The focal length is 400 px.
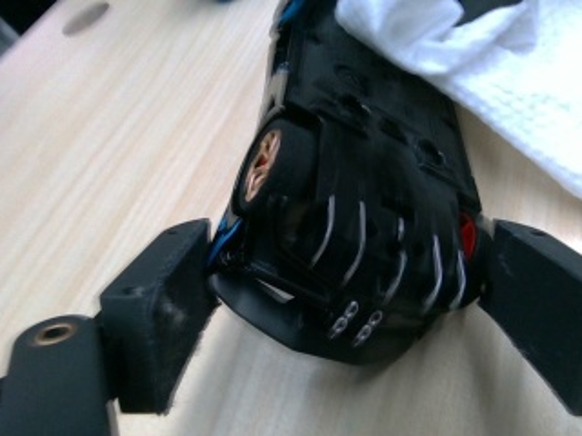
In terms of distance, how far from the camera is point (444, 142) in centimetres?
10.0

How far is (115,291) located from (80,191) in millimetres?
182

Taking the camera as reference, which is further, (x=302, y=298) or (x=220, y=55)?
(x=220, y=55)

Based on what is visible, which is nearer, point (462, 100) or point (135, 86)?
point (462, 100)

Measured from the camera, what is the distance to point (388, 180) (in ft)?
0.272

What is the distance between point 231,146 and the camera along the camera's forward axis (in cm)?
19.9

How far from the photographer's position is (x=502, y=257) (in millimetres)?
84

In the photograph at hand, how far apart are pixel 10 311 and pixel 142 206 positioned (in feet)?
0.256

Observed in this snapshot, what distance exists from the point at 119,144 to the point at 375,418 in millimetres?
203

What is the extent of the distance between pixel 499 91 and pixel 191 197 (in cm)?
13.5

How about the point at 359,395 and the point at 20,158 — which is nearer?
the point at 359,395

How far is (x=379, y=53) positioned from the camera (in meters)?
0.109

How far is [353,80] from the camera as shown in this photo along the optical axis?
0.096m

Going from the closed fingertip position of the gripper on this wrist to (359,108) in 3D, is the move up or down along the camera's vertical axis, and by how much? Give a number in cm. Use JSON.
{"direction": "up", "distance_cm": 3.3}

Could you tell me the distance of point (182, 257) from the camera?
0.078 metres

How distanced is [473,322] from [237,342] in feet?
0.259

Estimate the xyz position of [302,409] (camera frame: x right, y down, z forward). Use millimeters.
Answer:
(4, 59, 120)

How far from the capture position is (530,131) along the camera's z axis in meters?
0.118

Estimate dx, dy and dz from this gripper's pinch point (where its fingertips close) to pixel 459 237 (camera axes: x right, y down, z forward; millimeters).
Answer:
(22, -3, -26)

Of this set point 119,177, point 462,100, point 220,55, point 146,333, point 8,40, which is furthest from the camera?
point 8,40

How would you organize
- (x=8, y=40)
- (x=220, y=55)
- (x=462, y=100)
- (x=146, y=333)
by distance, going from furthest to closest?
(x=8, y=40), (x=220, y=55), (x=462, y=100), (x=146, y=333)

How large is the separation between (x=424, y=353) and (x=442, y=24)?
103 millimetres

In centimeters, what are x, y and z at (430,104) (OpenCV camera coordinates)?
(4.0, -3.3, 11.1)

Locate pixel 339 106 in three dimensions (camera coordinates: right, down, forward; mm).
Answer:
(11, -25, 88)

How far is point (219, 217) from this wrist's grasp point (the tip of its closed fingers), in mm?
79

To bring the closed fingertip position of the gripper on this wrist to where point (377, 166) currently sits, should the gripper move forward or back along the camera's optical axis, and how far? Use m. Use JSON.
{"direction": "back", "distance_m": 0.029}

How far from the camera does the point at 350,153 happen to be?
0.268ft
